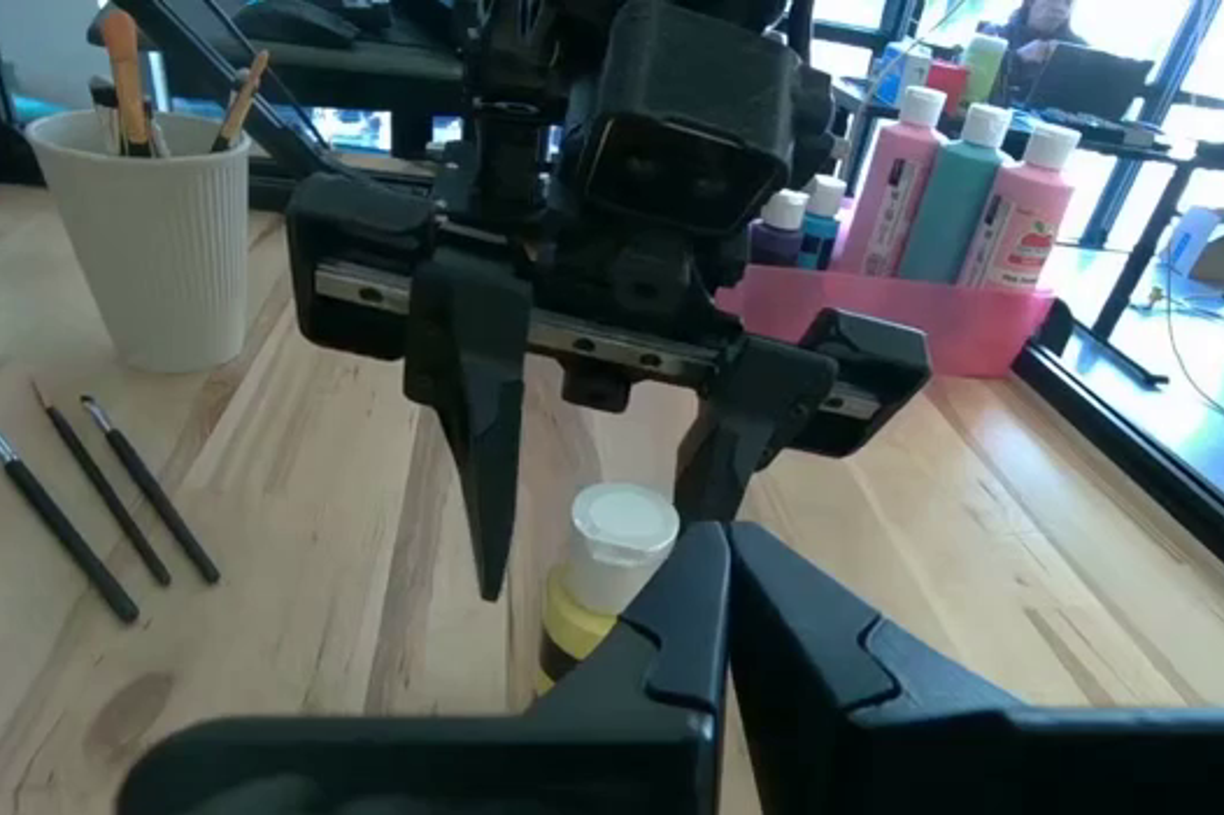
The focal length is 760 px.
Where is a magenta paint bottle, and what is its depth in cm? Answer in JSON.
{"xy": [911, 143], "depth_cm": 52.1}
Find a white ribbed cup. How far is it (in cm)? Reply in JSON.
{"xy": [150, 210], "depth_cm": 32.8}
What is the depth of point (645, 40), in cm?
17.1
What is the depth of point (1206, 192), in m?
3.575
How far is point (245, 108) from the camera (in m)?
0.354
